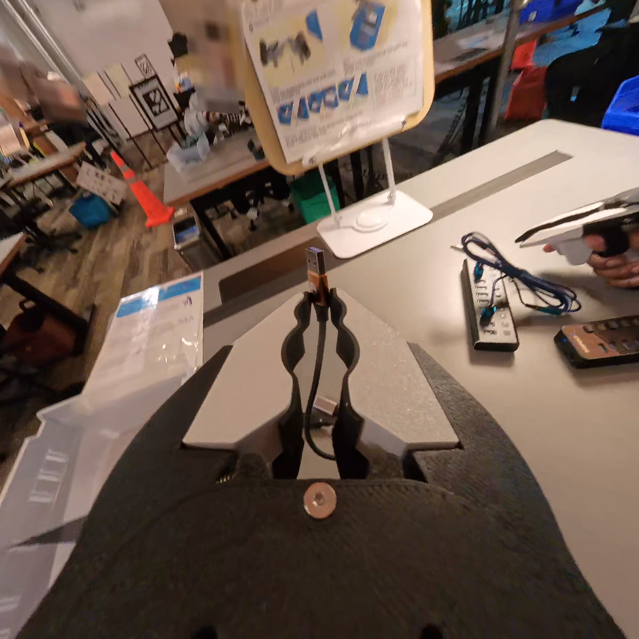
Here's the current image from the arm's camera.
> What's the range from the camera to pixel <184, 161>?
~177.4cm
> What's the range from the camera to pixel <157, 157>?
~476.1cm
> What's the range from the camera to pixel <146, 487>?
~5.6cm
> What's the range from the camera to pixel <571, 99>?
~181.3cm
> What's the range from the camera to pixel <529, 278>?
~35.8cm
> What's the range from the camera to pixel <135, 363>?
~51.1cm
